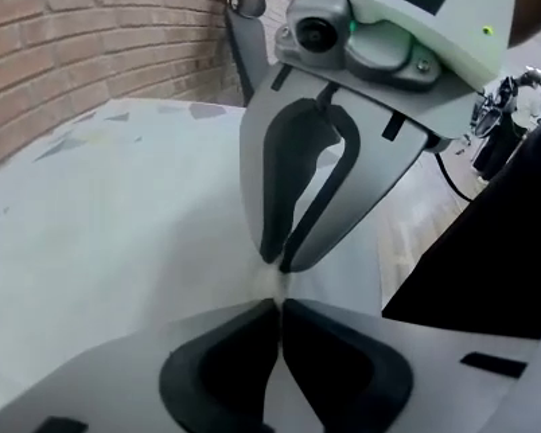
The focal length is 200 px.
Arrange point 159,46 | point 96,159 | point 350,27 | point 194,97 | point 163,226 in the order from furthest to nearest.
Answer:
point 194,97 → point 159,46 → point 96,159 → point 163,226 → point 350,27

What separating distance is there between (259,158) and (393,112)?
0.082 metres

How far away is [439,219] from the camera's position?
1.249m

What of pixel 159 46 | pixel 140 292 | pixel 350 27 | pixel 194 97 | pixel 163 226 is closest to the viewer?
pixel 350 27

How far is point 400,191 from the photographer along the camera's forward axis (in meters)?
1.480

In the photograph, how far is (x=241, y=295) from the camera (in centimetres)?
12.3

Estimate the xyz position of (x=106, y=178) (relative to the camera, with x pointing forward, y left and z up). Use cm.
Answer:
(19.5, 18.8, 4.1)

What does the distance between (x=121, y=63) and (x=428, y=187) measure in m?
2.182

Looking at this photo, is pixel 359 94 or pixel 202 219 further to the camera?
pixel 202 219

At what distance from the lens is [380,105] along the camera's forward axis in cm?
9.2

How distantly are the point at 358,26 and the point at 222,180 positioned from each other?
6.73 inches

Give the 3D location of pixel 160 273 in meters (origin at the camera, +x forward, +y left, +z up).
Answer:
(0.128, 0.075, -0.040)

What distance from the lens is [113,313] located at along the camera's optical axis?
105 millimetres

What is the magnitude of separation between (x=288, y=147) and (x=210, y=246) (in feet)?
0.297

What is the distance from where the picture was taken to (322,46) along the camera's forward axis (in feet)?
0.276

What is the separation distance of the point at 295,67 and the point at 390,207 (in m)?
1.502

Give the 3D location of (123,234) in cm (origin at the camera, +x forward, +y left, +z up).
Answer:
(14.7, 12.1, -1.6)

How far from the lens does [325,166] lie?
23.9 cm

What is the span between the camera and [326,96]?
0.104m

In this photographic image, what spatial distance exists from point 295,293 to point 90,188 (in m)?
0.233

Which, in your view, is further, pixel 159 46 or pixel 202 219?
pixel 159 46

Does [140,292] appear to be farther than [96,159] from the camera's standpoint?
No

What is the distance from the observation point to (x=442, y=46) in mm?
55
